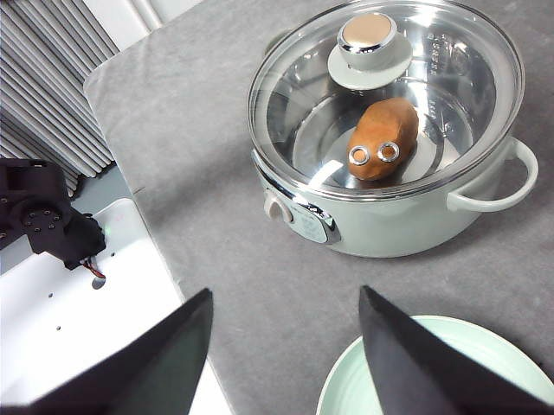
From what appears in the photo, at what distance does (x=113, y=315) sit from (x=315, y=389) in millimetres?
253

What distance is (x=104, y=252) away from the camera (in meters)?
0.516

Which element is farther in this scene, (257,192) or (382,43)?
(257,192)

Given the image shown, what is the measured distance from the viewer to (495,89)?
33.4 centimetres

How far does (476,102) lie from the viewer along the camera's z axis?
0.374 meters

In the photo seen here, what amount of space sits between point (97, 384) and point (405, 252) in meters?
0.339

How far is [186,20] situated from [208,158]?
339 millimetres

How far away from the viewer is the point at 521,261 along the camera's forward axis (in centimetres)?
37.8

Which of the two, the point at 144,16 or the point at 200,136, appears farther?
the point at 144,16

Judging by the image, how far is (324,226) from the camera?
349 millimetres

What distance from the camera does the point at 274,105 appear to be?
0.412m

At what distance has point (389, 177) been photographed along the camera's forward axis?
40.1 centimetres

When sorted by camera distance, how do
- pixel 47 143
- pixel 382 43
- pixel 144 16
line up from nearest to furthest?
1. pixel 382 43
2. pixel 144 16
3. pixel 47 143

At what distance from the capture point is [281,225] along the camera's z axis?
1.530 feet

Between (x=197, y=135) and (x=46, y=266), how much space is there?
0.889 feet

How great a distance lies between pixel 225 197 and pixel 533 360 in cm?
36.6

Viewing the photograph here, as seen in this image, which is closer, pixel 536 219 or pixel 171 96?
pixel 536 219

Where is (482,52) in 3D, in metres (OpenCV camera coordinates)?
(0.179, -0.140, 0.356)

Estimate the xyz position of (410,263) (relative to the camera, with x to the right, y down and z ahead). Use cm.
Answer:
(13.0, 5.9, 40.4)

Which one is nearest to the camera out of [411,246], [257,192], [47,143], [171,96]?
[411,246]

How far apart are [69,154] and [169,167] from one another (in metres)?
1.202

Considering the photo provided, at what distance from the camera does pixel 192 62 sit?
66.2 centimetres

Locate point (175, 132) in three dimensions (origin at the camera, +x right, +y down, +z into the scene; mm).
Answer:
(-164, -111, 590)
